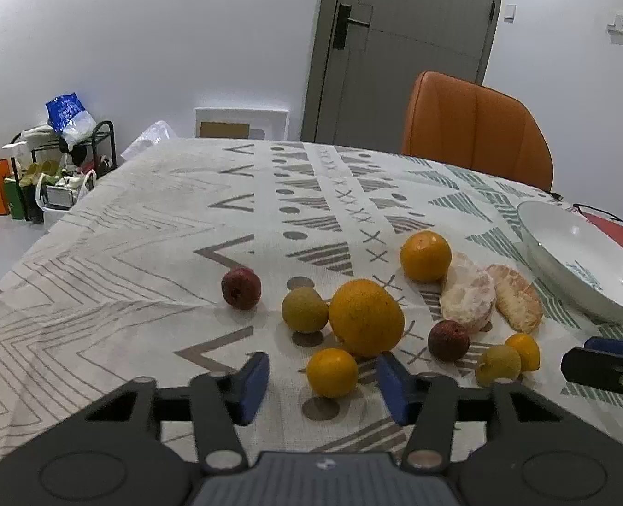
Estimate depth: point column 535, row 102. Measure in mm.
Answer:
Maybe 1124 mm.
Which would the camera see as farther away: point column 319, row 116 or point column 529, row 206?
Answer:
Point column 319, row 116 is more distant.
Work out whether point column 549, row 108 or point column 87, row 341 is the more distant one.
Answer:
It's point column 549, row 108.
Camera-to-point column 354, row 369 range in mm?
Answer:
The camera is 156 mm from point column 354, row 369.
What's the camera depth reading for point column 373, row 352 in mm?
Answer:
It's roughly 174 mm from the lens.
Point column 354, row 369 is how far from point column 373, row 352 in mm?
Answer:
Roughly 22 mm.
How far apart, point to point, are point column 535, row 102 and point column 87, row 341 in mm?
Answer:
The distance is about 1599 mm.
